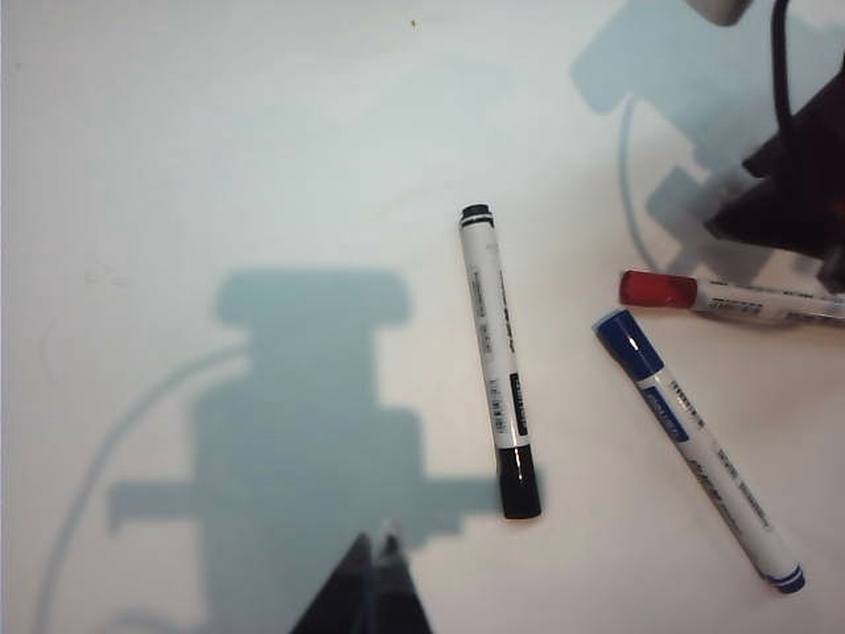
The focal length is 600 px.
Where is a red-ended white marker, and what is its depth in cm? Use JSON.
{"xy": [641, 289], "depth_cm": 27.9}
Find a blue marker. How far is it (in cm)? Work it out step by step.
Location: (617, 330)
Endpoints: (609, 316), (795, 590)
Size in pixels = √((795 - 609)² + (590 - 316)²) = 331 px
Physical size ≈ 14.8 cm
Depth = focal length · physical size / size in pixels = 600 · 14.8 / 331 = 26.8 cm
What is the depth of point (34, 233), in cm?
28.4
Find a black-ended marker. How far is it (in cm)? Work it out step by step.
Location: (518, 482)
Endpoints: (472, 206), (523, 518)
Size in pixels = √((523 - 472)² + (518 - 206)²) = 316 px
Physical size ≈ 14.3 cm
Depth = focal length · physical size / size in pixels = 600 · 14.3 / 316 = 27.2 cm
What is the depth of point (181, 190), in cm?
28.9
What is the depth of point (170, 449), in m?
0.275
